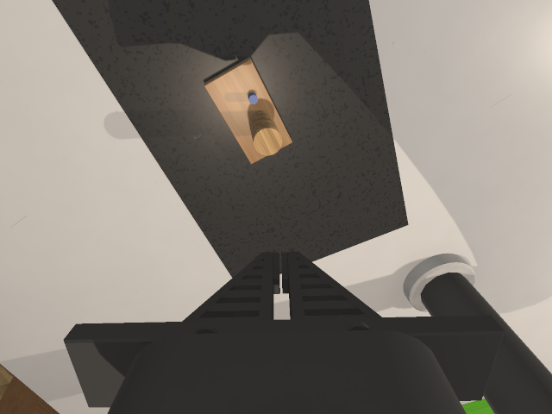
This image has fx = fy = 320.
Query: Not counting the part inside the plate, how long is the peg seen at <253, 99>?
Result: 1.0 centimeters
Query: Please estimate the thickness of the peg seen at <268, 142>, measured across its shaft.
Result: 2.1 centimeters
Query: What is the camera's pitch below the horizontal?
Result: 57°
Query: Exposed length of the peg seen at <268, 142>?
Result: 4.7 centimeters
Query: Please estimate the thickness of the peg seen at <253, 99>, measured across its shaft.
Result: 0.7 centimeters
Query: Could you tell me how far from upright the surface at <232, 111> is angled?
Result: 90°
